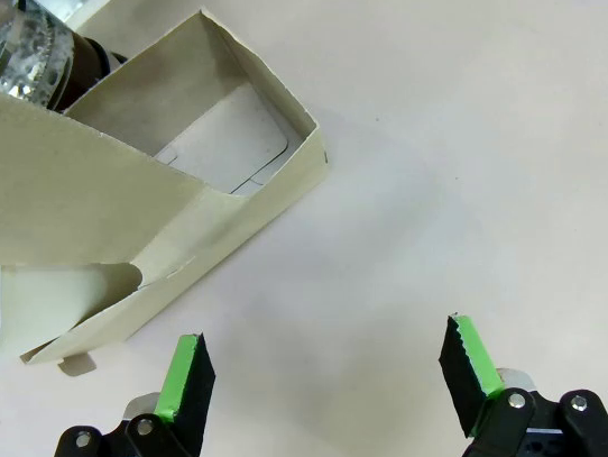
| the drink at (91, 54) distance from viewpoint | 22 centimeters |
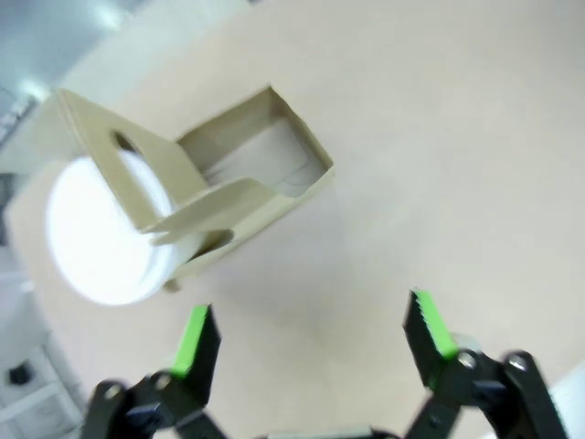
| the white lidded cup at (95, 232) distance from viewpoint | 17 centimeters |
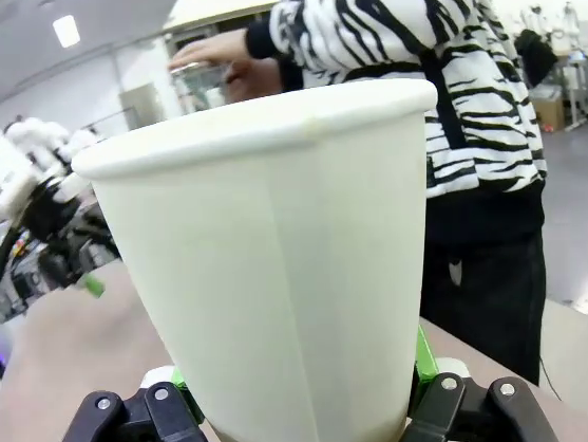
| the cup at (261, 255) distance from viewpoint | 7 centimeters |
